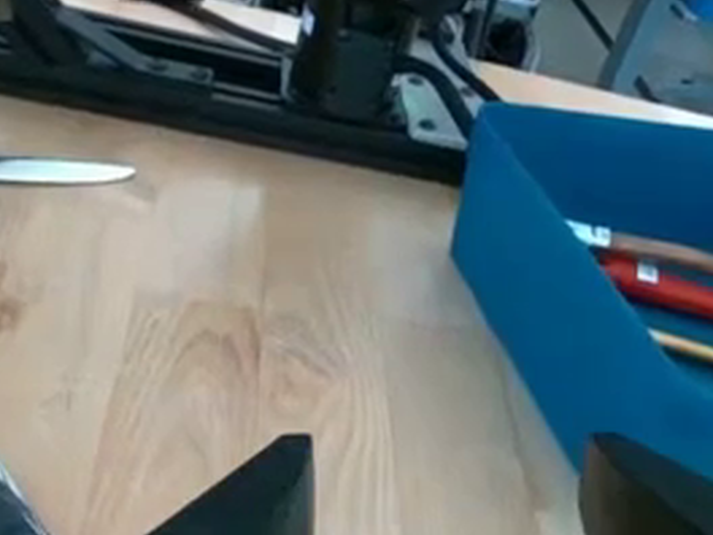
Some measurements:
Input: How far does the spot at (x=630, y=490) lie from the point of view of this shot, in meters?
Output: Approximately 0.088 m.
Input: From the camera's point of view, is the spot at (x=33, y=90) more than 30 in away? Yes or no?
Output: No.
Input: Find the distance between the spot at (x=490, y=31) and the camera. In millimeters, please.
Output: Approximately 2089 mm.
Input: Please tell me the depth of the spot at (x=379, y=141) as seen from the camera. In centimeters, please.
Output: Approximately 44.3 cm.
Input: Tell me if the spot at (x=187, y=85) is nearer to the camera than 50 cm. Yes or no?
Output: Yes.
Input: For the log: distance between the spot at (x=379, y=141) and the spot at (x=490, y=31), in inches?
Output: Approximately 68.7 in.
